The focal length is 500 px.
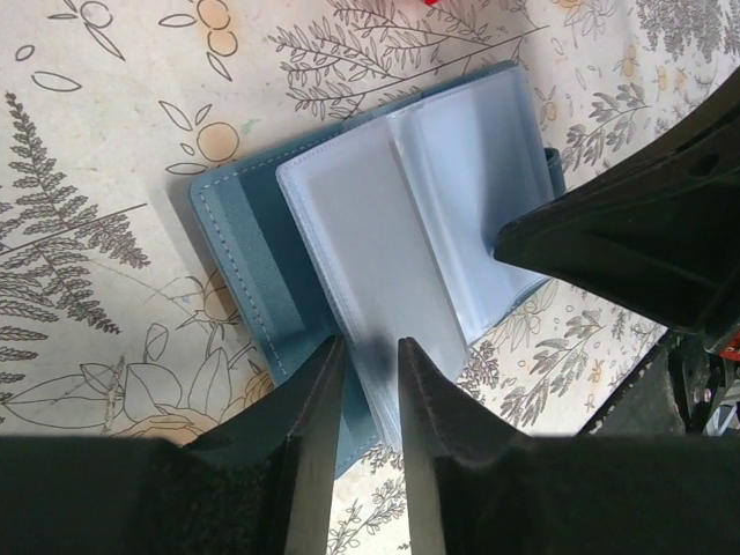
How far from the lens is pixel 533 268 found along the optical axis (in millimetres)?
202

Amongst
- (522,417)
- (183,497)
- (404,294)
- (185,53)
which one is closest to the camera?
(183,497)

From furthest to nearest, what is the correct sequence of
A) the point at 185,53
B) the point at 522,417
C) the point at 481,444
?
1. the point at 522,417
2. the point at 185,53
3. the point at 481,444

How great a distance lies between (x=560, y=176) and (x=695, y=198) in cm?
6.8

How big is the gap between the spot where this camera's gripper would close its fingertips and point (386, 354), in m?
0.025

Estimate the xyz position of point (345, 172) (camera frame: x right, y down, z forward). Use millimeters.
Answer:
(-8, -33, 159)

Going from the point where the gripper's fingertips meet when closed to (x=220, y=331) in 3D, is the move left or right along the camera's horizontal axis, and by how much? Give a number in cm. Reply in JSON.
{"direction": "left", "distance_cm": 4.5}

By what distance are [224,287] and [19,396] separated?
56 mm

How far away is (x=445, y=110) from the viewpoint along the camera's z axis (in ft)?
0.605

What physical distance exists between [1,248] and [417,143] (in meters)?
0.127

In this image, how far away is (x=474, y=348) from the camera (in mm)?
216

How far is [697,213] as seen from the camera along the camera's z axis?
165 millimetres

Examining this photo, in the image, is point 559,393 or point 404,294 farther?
point 559,393

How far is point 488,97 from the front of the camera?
7.65 inches

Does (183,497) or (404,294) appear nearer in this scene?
(183,497)

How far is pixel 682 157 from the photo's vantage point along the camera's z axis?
0.520 feet

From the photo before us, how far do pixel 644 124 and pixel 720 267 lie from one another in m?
0.177

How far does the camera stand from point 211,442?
0.074 meters

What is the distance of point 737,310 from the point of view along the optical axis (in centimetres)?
16.0

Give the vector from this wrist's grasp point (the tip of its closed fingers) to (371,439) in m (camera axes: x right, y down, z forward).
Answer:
(0.000, 0.039, 0.032)

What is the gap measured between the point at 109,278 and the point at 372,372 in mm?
85

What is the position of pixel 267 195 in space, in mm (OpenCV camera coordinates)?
(-30, -24, 146)

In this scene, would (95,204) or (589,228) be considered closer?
(95,204)

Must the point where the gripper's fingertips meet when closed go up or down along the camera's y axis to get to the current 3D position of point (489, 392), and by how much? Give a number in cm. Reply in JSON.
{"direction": "down", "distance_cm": 3.2}

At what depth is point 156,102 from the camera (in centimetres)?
13.5

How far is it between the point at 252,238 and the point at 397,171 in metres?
0.058

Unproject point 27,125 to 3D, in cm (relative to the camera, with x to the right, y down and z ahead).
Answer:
(-8.1, -3.6, 11.8)
